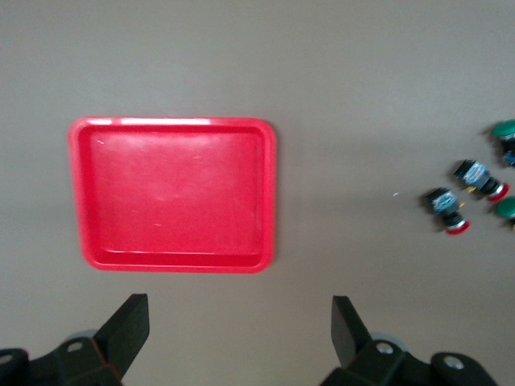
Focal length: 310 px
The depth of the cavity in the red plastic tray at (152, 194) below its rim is 1 in.
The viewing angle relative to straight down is 12 degrees.
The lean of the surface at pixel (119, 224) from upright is 90 degrees.
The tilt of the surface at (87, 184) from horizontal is 63 degrees.
